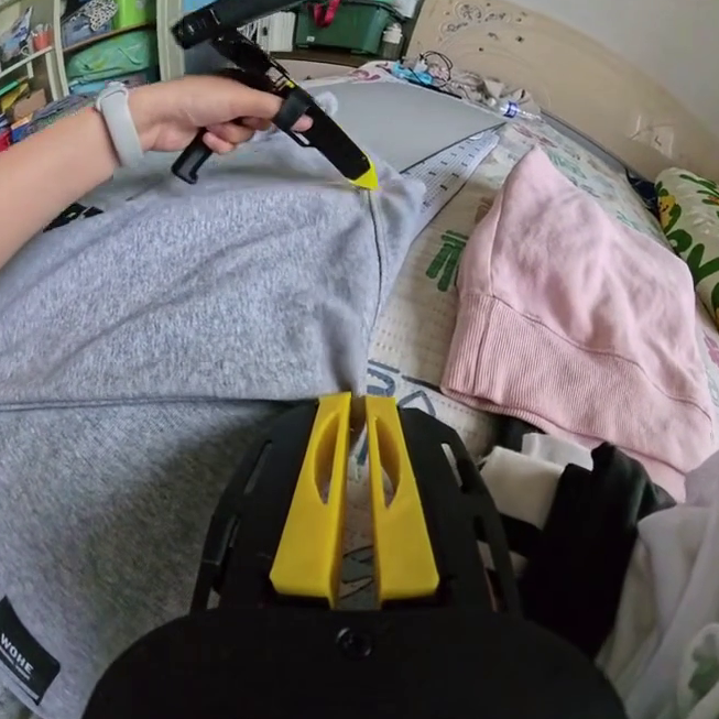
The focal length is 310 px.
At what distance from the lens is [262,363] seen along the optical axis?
0.205 meters

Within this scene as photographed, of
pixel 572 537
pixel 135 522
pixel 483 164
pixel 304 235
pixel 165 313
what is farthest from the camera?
pixel 483 164

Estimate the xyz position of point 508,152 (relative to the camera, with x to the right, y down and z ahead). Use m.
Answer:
(0.413, -0.601, 0.728)

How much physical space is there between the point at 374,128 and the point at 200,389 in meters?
0.661

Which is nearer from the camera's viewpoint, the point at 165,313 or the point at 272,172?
the point at 165,313

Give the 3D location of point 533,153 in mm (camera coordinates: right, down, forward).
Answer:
(261, -324, 380)

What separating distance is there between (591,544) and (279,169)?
1.618 ft

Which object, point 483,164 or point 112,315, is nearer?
point 112,315

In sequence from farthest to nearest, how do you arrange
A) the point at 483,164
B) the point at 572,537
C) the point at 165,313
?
the point at 483,164, the point at 165,313, the point at 572,537

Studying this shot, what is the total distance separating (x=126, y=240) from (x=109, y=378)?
15.8 cm

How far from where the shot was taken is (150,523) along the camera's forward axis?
151 mm

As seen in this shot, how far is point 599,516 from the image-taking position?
103 millimetres

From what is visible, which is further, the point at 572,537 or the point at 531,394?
the point at 531,394

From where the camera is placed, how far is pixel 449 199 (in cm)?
44.7

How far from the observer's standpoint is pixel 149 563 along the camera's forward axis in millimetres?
138

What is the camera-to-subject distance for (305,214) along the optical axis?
0.307 meters

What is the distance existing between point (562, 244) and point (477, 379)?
19.6 cm

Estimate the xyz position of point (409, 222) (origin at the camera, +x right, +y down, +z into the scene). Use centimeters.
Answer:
(5.8, -16.4, 35.5)

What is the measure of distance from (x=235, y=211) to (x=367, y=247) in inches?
5.52

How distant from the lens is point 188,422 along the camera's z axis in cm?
18.9

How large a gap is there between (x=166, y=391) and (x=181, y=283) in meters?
0.101

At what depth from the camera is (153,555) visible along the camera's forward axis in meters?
0.141

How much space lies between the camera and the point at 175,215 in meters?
0.276
